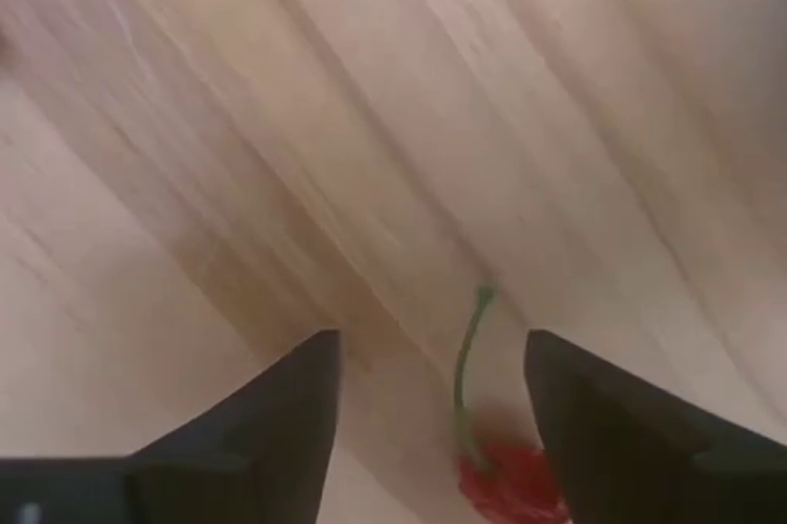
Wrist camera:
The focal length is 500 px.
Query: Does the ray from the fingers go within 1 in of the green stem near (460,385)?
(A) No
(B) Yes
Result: B
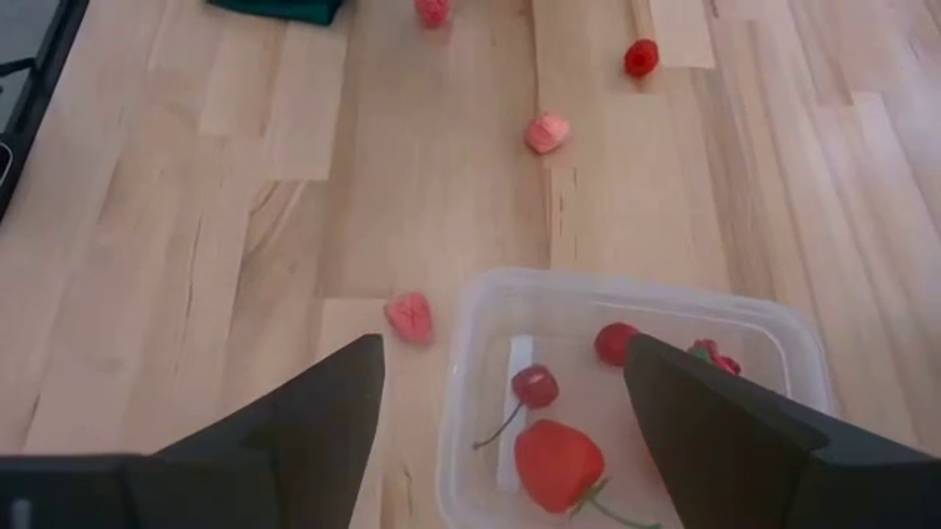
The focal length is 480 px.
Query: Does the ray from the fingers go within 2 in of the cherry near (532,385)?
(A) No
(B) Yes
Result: A
